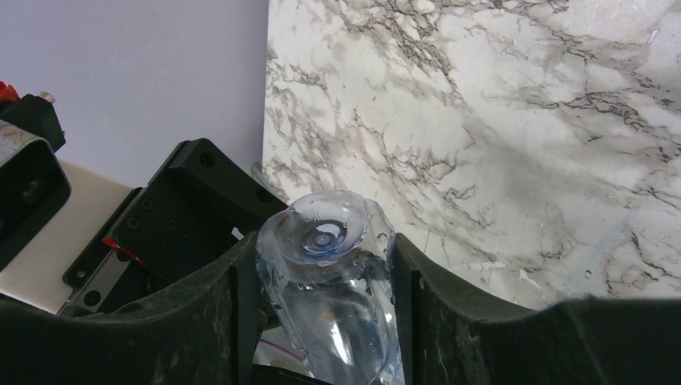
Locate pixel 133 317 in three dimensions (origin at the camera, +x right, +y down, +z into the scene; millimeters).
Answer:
(-37, 22, 61)

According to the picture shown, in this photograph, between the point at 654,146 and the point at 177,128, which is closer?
the point at 654,146

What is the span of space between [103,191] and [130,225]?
0.082 feet

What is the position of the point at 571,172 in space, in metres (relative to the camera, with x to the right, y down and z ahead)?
(0.147, -0.015, 0.222)

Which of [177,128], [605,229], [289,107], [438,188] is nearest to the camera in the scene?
[605,229]

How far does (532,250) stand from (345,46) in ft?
0.920

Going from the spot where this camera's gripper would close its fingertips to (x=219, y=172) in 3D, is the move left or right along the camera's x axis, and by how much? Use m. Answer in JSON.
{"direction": "left", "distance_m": 0.053}

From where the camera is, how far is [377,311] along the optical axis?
0.421ft

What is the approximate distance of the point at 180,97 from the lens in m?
0.558

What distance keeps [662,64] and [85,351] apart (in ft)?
0.830

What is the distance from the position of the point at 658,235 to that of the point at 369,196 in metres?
0.258

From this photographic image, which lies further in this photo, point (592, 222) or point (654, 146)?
point (592, 222)

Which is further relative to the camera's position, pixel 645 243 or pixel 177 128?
pixel 177 128

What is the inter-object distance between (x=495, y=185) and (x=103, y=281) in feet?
0.836

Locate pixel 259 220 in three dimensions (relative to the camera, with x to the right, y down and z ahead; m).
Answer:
(-0.041, 0.013, 0.173)

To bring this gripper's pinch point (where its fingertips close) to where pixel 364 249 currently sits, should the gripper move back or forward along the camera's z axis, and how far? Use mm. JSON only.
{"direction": "back", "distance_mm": 26}

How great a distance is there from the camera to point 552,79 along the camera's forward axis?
8.64 inches

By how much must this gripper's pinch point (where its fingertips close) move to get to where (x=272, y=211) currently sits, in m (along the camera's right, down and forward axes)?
(-0.029, -0.010, 0.027)

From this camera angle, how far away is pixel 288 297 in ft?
0.409

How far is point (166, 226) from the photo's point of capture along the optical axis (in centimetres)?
16.3

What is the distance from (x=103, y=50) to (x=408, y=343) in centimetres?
56.0

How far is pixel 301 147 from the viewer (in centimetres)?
51.9

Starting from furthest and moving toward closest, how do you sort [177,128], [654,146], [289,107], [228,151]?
1. [228,151]
2. [177,128]
3. [289,107]
4. [654,146]

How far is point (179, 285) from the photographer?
0.088m

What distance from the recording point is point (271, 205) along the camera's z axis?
0.178m

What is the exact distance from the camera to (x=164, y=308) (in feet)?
0.230

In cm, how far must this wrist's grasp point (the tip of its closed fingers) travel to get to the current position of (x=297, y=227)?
1.8
